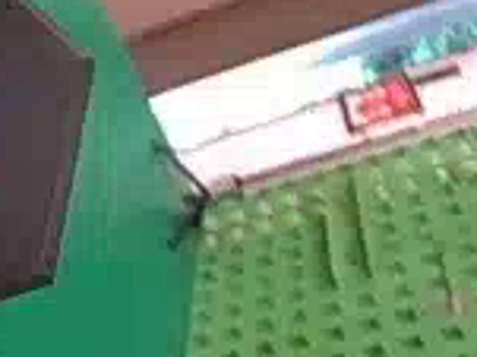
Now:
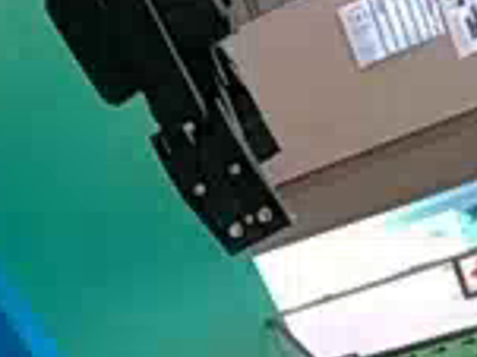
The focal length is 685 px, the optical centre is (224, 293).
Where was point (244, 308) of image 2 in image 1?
[130, 131]
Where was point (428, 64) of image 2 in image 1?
out of view
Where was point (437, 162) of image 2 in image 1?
[336, 2]
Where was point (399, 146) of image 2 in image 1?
out of view
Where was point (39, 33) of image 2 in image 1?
out of view
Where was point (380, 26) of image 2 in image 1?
out of view
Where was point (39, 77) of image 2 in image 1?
out of view
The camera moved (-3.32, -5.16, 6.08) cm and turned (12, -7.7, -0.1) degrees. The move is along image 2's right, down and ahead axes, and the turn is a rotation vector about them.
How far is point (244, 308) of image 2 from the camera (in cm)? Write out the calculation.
In image 1: (130, 131)
Lens distortion: small
Corrected for the turn = (130, 131) rotated by (-12, 7.7, 0.1) degrees = (224, 278)
Parallax in y = 278 - 308 = -30 px
Pixels from centre = 278 - 293 = -15 px
Depth = (focal length * move down - pixels from centre * move ahead) / parallax = (685 * (-5.16) - (-15) * 6.08) / (-30) = (-3534.6 - (-91.2)) / (-30) = -3443.4 / (-30) = 114.8 cm
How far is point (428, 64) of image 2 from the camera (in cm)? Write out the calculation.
In image 1: out of view, so can't triangulate
Estimated depth: about 239.6 cm
